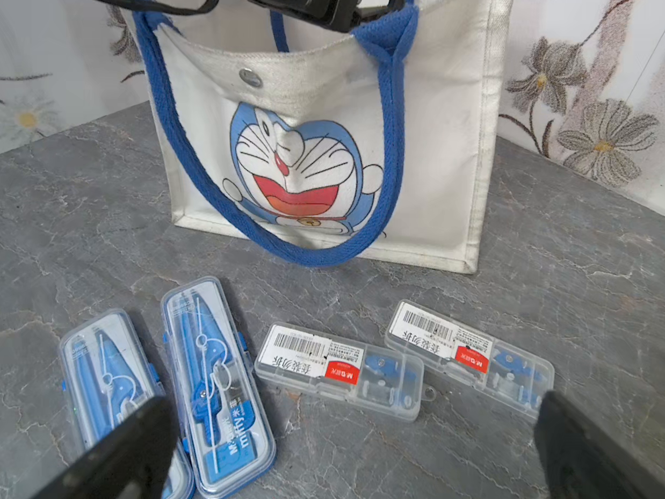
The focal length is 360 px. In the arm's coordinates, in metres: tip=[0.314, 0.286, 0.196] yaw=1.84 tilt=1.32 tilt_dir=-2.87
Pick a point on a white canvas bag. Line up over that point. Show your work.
White canvas bag: pixel (439, 151)
Spot straight below the gripper: below the picture
Offset right in the picture ≈ 0.065 m
Offset up in the picture ≈ 0.192 m
Picture right, in the arm's axes = (cos(yaw), sin(yaw)) = (cos(1.84), sin(1.84)) = (-0.266, 0.964)
Picture up, in the arm's axes = (-sin(yaw), cos(yaw)) = (-0.964, -0.266)
Move = offset right × picture right + offset up × picture up = 0.065 × (-0.266, 0.964) + 0.192 × (-0.964, -0.266) = (-0.202, 0.012) m
New position = tip + move = (0.314, 0.286) + (-0.202, 0.012) = (0.112, 0.298) m
Length of the move = √((-0.202)² + 0.012²) = 0.202 m
Lined up before moving (within 0.02 m)? 0.202 ≥ 0.02, so no
